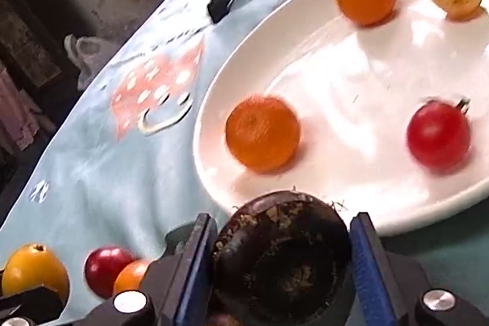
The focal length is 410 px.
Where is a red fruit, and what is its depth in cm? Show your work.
Pixel: (439, 135)
Opposite edges: (438, 98), (438, 175)
Size in the image = 175 - 98 = 77 px
Actual size ≈ 3.4 cm
Distance = focal length · actual size / size in the image = 410 · 3.4 / 77 = 18.1 cm
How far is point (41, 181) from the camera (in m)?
0.461
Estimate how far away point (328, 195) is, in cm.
20.6
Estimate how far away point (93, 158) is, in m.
0.423
